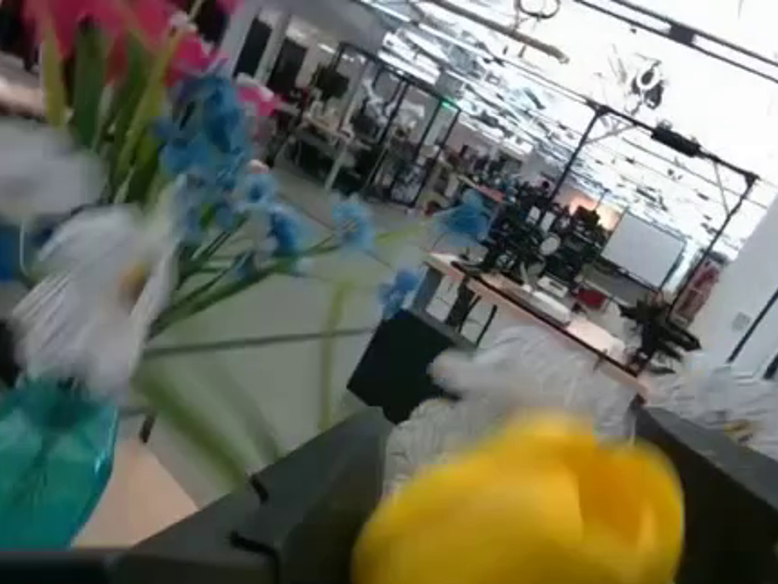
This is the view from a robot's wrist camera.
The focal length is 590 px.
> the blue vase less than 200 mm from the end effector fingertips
no
